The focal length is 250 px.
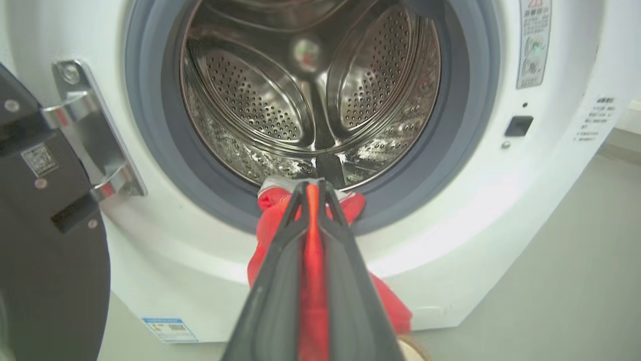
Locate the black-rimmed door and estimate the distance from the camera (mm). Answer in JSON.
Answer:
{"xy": [45, 250], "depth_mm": 184}

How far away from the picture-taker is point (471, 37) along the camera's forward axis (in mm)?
195

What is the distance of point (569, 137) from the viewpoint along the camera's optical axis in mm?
236

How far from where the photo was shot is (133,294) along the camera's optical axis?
36.4 centimetres

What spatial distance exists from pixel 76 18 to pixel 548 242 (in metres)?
1.06

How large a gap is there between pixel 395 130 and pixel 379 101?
0.10 m

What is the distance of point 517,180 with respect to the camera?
0.909 ft

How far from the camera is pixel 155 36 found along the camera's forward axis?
0.18 m

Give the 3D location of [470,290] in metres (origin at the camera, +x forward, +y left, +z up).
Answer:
(0.414, -0.258, -0.196)

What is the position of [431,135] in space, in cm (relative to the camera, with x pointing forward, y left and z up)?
(30.3, -13.9, 4.9)

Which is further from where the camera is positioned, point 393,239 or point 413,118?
point 413,118

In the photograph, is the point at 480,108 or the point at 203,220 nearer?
the point at 480,108

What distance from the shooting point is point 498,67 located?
215 mm

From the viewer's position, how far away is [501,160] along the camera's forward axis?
273 mm

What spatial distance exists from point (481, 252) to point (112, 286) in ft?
1.74

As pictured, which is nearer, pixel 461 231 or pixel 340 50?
pixel 461 231

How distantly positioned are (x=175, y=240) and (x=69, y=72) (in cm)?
21.2

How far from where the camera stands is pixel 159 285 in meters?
0.35
